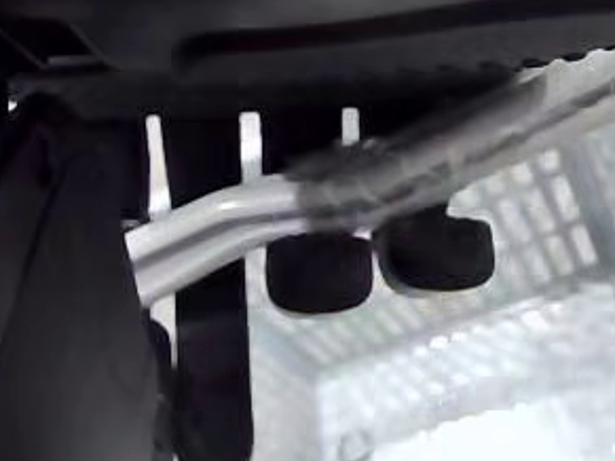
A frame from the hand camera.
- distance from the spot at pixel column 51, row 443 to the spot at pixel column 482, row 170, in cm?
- The distance is about 7.5cm.
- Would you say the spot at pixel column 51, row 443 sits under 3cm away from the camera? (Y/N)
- N
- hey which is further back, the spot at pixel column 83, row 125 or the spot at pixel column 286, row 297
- the spot at pixel column 286, row 297
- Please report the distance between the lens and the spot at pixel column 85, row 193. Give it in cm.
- About 6.6cm from the camera.
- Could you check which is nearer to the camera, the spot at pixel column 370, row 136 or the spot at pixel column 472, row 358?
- The spot at pixel column 370, row 136 is the nearer one.
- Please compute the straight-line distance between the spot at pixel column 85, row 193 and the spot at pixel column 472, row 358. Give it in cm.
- It's about 36.5cm.
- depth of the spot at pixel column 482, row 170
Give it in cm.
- 10.6cm, roughly.
